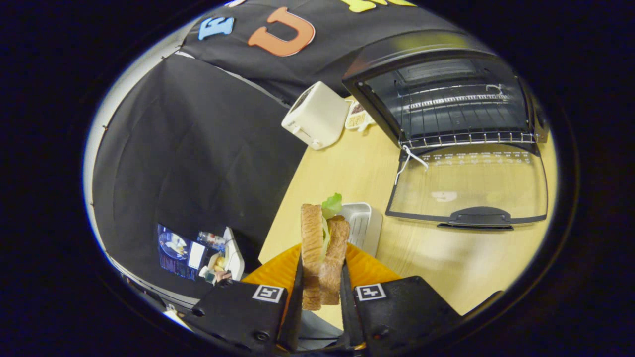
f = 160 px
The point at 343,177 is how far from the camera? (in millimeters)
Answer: Around 410 mm.
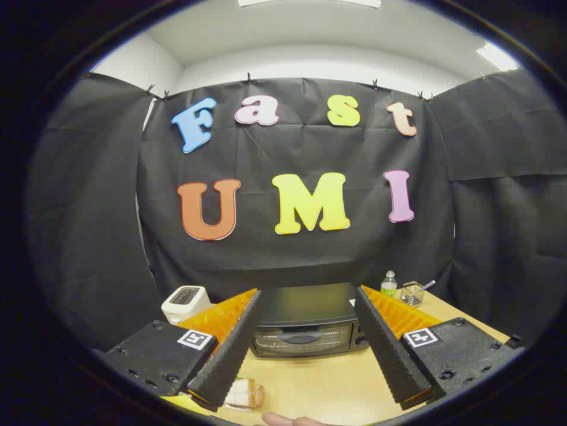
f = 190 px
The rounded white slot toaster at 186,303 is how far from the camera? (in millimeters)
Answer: Around 511 mm.
